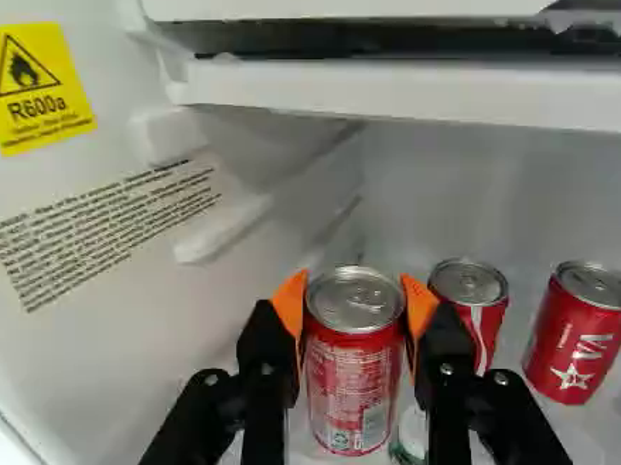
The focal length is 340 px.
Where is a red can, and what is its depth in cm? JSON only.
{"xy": [590, 308], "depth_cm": 22.6}
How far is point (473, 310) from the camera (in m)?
0.23
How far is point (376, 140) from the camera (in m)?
0.39
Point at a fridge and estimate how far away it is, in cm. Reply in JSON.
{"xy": [395, 75], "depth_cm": 10.9}
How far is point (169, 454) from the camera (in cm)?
9.5
